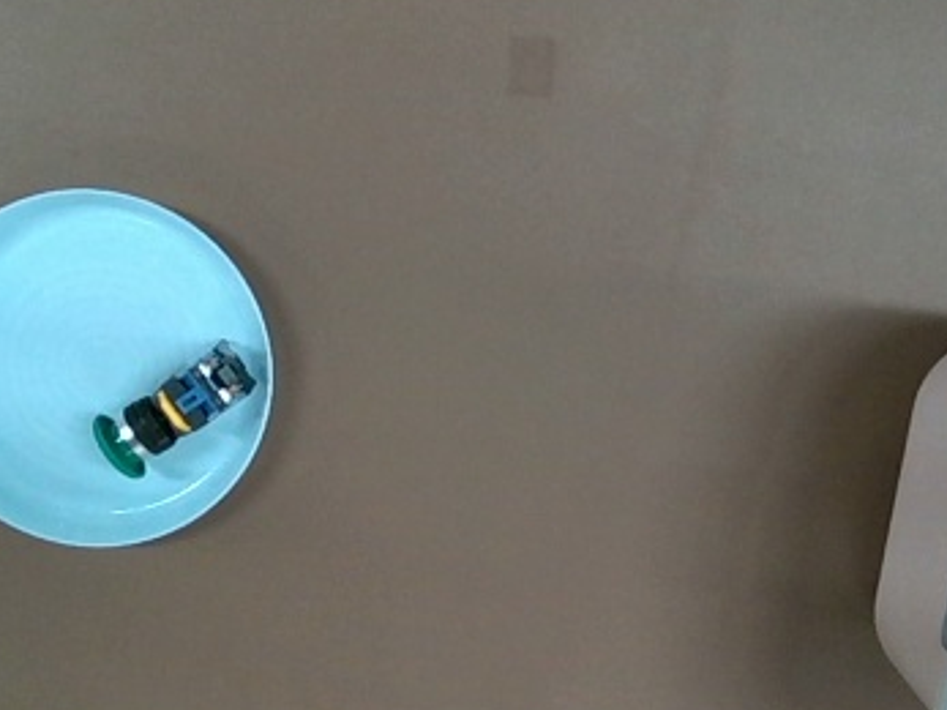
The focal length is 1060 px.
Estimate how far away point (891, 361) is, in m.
0.562
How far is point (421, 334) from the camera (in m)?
0.554
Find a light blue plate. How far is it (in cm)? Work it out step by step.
Position in the image: (83, 296)
Edges: (90, 189), (90, 544)
Span in the image = 544 − 189 = 355 px
Actual span ≈ 18.3 cm
Depth = focal length × actual span / span in the image = 1060 × 18.3 / 355 = 54.6 cm
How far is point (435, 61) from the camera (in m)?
0.533
